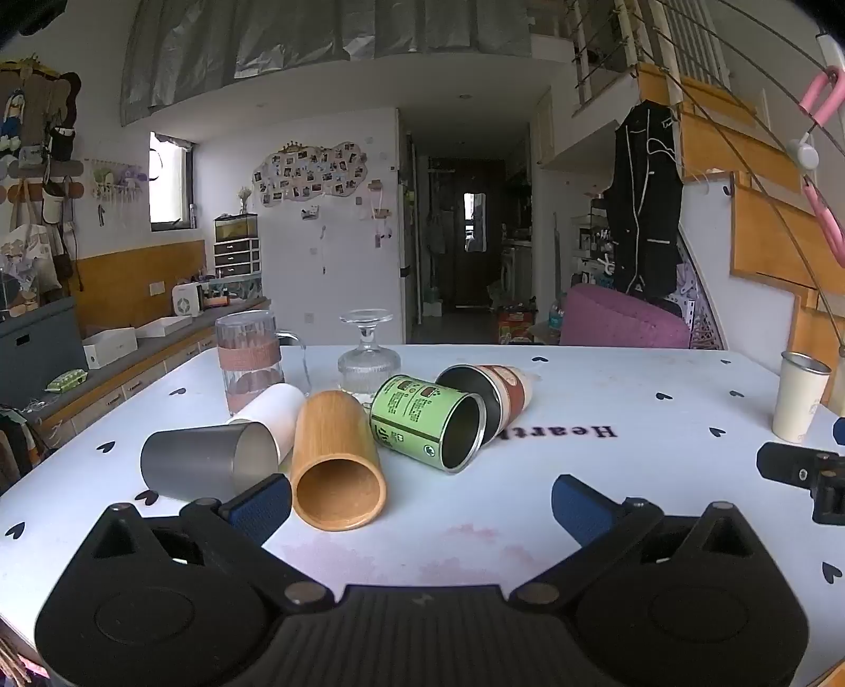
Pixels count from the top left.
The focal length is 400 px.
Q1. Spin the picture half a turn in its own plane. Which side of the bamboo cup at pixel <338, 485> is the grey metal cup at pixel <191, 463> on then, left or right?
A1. Right

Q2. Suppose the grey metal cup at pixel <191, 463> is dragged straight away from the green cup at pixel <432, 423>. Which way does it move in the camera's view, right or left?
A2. Left

